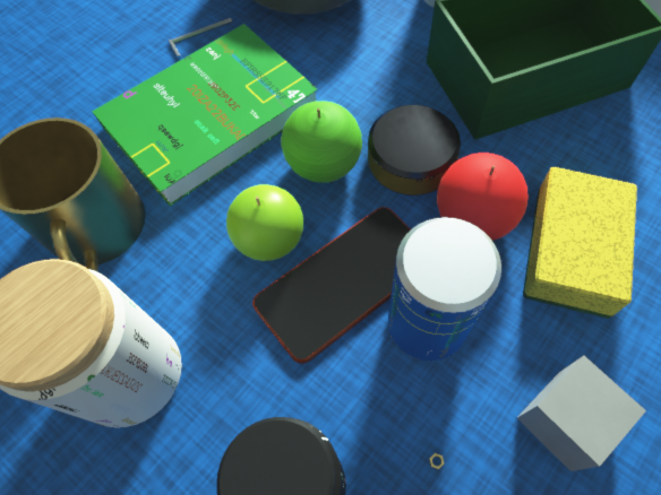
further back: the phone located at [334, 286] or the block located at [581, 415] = The phone
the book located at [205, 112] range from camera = 512 mm
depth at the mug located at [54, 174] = 478 mm
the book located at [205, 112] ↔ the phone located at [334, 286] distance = 217 mm
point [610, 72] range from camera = 495 mm
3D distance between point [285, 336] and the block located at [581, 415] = 225 mm
